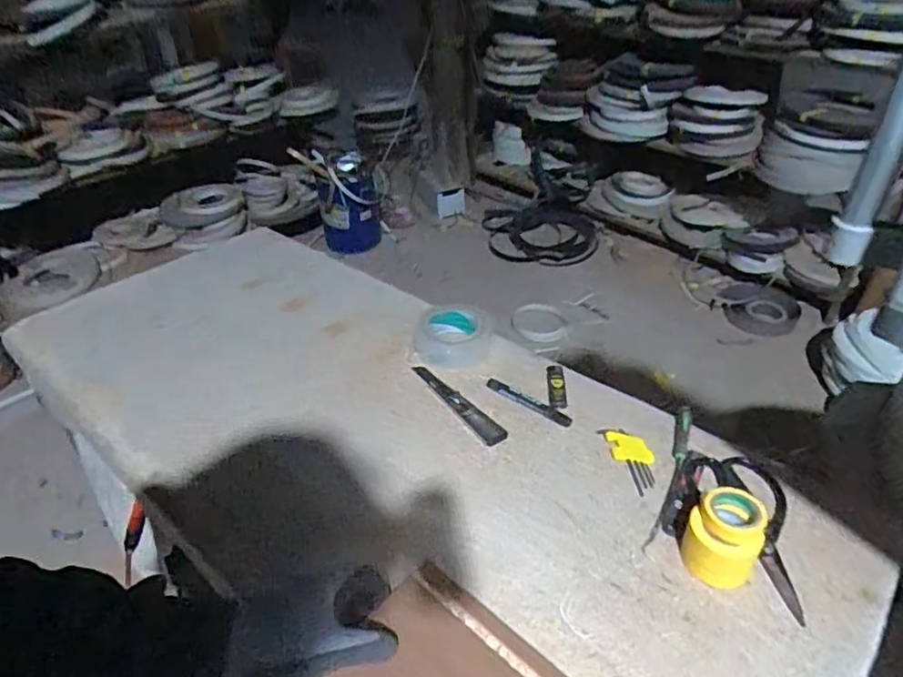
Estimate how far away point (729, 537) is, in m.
0.568
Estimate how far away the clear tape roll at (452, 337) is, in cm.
91.0
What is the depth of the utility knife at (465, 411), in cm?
82.1
